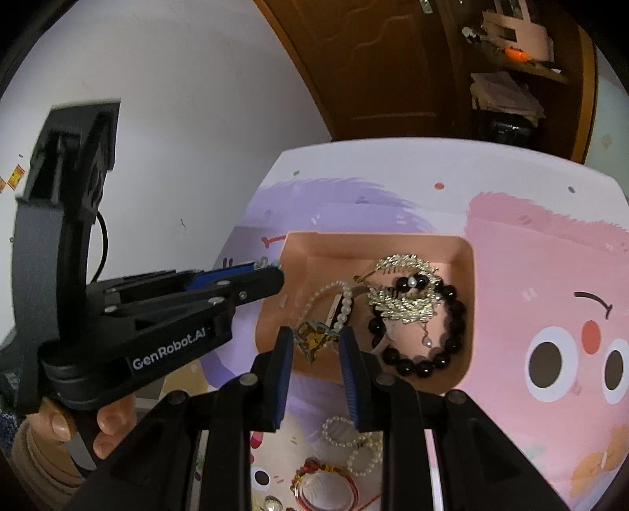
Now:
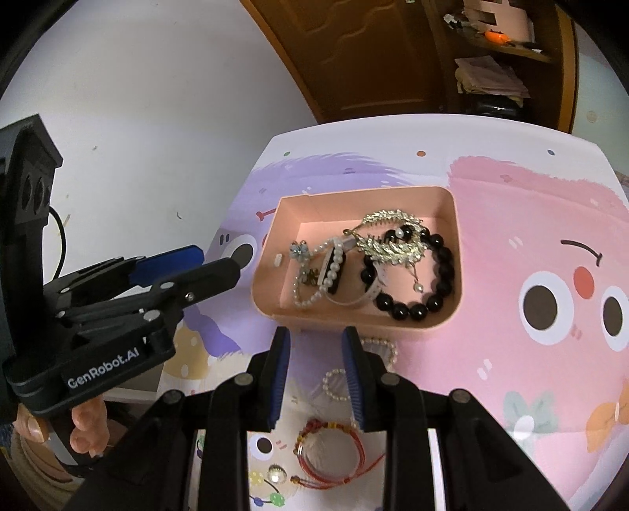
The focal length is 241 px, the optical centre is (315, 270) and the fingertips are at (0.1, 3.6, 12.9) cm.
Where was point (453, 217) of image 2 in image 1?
[470, 266]
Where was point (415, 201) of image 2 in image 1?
[432, 247]
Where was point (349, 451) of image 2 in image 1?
[344, 492]
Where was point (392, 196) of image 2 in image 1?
[407, 241]
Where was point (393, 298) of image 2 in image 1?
[400, 352]
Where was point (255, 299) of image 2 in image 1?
[257, 340]
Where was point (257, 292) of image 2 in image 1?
[260, 332]
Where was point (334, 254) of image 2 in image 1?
[343, 304]
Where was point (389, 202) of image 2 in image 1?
[404, 247]
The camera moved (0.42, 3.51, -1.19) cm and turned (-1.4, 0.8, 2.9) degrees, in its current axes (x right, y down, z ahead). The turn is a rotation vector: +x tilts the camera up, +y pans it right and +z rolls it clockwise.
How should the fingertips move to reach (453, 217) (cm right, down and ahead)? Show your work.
In image 1: (470, 266)
Lens distortion: too large to triangulate
Depth by eye ≈ 17.2 cm
Right of the camera ≈ 11.5 cm
Down from the camera ≈ -4.5 cm
Offset = (right, down, depth) - fingertips = (11.5, -4.5, 17.2) - (0.1, 3.6, 12.9) = (11.4, -8.1, 4.3) cm
Is that point where the fingertips would close? no
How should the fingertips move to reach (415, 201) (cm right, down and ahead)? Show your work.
In image 1: (432, 247)
Lens distortion: too large to triangulate
Depth by eye ≈ 20.4 cm
Right of the camera ≈ 9.4 cm
Down from the camera ≈ -6.5 cm
Offset = (right, down, depth) - fingertips = (9.4, -6.5, 20.4) - (0.1, 3.6, 12.9) = (9.3, -10.1, 7.5) cm
Is that point where the fingertips would close? no
